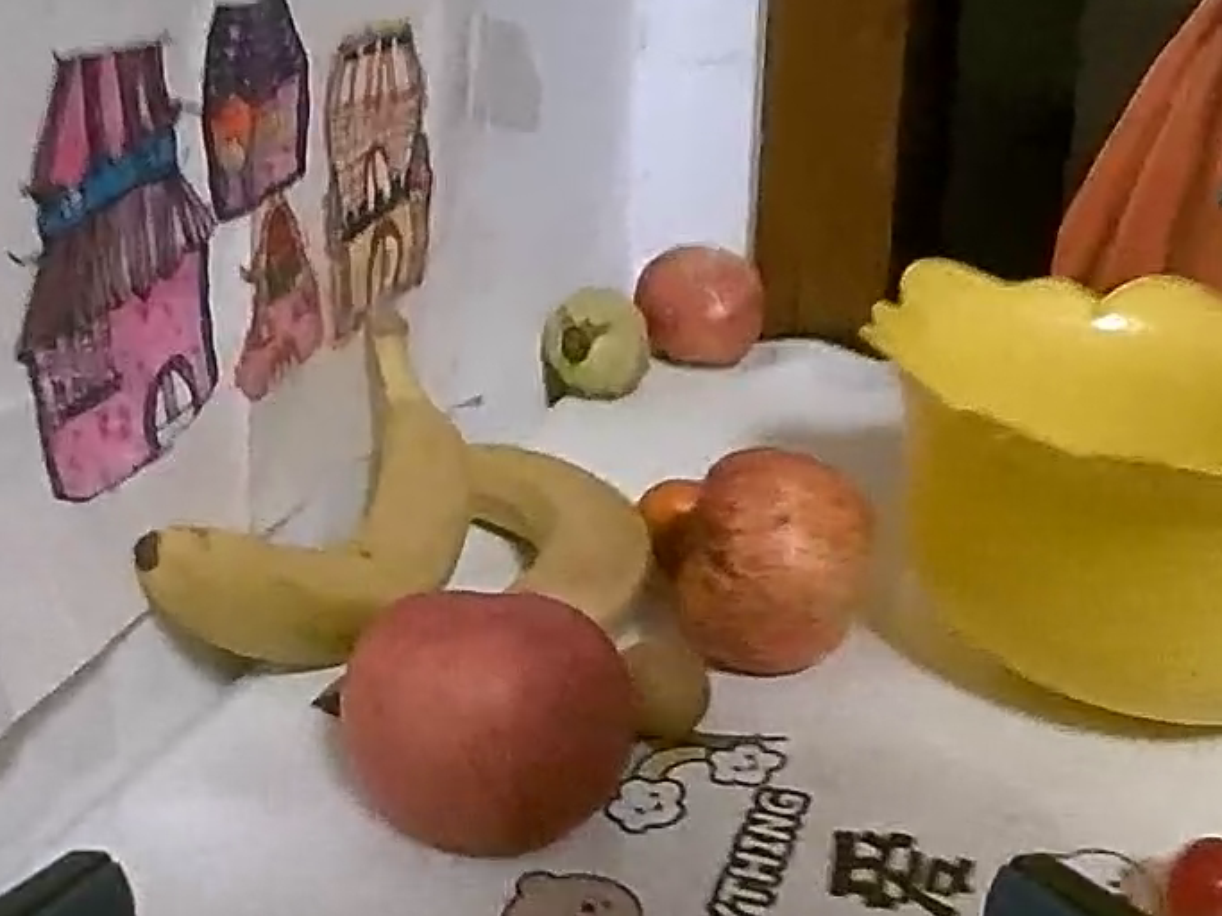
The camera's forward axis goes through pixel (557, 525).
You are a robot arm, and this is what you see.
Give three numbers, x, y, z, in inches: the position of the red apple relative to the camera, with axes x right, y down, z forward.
(-0.6, 1.6, 11.8)

